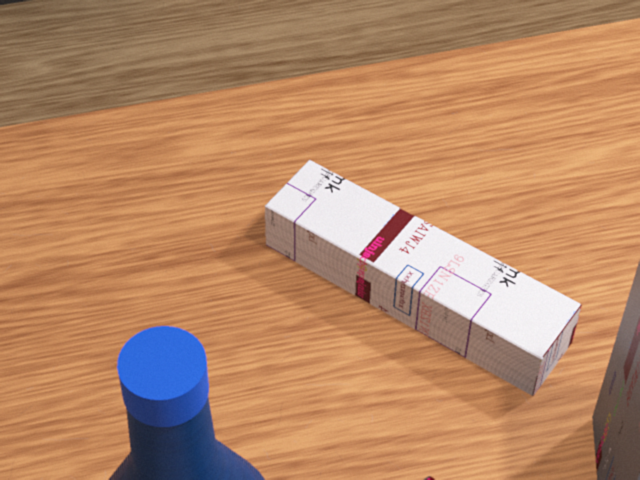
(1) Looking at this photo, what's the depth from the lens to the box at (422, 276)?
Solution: approximately 0.827 m
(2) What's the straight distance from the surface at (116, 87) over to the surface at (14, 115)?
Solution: approximately 0.172 m
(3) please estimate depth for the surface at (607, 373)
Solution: approximately 0.770 m
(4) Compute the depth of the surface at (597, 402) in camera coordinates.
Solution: approximately 0.796 m
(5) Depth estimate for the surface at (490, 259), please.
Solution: approximately 0.836 m
